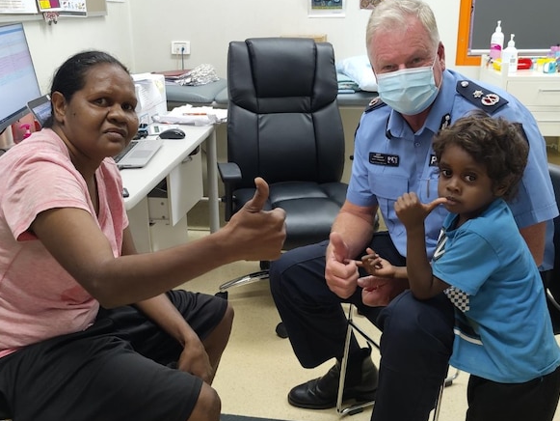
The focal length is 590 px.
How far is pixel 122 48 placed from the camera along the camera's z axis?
354 cm

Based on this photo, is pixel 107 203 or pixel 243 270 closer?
pixel 107 203

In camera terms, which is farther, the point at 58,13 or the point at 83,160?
the point at 58,13

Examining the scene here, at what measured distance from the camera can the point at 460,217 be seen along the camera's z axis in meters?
1.36

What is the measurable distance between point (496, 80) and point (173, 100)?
171 centimetres

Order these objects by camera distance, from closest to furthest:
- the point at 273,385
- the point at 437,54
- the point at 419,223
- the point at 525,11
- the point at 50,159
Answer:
the point at 50,159 < the point at 419,223 < the point at 437,54 < the point at 273,385 < the point at 525,11

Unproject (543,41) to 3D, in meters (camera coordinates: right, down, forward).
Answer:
(1.53, -0.98, 3.41)

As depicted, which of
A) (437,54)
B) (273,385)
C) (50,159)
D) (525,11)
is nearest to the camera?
(50,159)

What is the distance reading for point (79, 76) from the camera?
1223 millimetres

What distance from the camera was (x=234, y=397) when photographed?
1980 mm

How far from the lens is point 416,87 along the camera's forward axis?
1.51m

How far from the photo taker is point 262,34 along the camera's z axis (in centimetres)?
357

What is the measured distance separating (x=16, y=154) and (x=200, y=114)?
1740 mm

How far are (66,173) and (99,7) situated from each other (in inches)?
94.7

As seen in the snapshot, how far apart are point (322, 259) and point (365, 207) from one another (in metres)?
0.20

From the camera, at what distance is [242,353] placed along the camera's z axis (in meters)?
2.24

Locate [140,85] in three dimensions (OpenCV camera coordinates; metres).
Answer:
(-0.64, -0.57, 2.71)

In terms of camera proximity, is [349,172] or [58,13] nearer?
[58,13]

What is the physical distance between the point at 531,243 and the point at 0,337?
119cm

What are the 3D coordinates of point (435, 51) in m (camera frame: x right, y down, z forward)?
(0.41, -0.42, 1.54)

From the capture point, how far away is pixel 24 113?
2.07m

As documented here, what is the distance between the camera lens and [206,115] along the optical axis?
2796 millimetres

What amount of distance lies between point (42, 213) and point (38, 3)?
1876 mm
